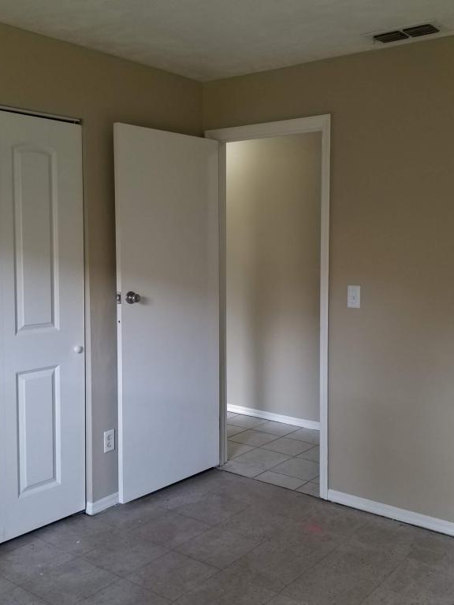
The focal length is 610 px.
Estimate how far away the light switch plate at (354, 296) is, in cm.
321.9
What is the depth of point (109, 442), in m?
3.295
